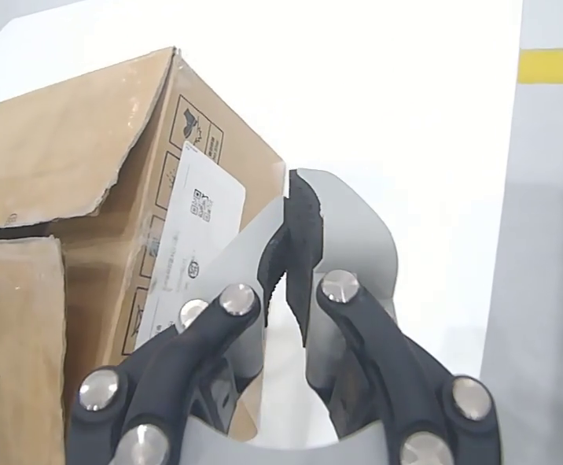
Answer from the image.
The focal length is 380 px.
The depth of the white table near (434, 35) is 32 centimeters.
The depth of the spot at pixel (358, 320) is 8 centimeters.
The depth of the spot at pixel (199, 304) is 9 centimeters.
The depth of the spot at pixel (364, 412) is 7 centimeters.
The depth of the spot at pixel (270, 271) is 11 centimeters.
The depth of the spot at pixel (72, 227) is 22 centimeters.
